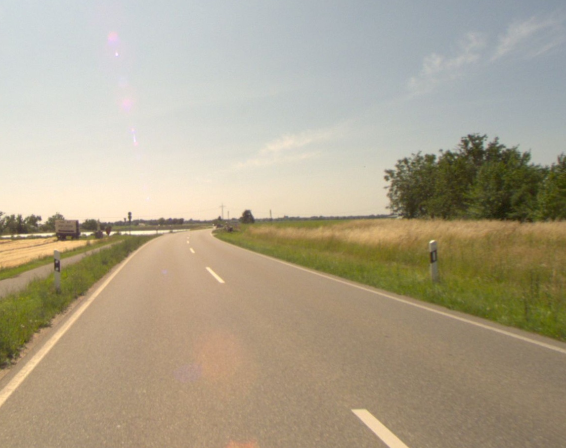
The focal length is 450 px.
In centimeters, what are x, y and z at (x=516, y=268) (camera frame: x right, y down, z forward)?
(581, 119, 1433)

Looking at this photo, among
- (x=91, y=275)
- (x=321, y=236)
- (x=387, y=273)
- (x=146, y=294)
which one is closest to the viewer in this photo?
(x=146, y=294)

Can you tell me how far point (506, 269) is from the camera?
47.1 feet

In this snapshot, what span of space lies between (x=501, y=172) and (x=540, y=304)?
29451 millimetres

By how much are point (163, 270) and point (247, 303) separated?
6797mm

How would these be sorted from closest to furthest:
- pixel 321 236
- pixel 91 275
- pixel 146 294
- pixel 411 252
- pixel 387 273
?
pixel 146 294
pixel 91 275
pixel 387 273
pixel 411 252
pixel 321 236

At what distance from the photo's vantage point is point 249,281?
12.8 m

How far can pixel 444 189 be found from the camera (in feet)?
172

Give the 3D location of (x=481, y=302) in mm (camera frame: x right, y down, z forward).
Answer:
(3482, 1494, 9967)

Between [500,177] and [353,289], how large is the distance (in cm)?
2918

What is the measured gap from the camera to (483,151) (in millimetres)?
43261

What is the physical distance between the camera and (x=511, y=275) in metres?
13.3

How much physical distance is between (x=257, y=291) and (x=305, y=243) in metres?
18.1

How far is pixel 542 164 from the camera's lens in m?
38.4

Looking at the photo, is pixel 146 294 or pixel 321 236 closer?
pixel 146 294

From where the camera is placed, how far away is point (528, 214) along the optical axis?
34.3 meters

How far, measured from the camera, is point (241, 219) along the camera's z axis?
71.3 metres

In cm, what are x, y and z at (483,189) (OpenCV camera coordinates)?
(1302, -235, 3691)

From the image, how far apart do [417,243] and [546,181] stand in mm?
16839

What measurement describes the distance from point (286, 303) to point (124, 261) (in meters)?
11.3

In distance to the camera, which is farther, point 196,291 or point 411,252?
point 411,252

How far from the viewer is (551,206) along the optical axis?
3089 cm

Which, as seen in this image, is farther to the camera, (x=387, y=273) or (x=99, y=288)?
(x=387, y=273)
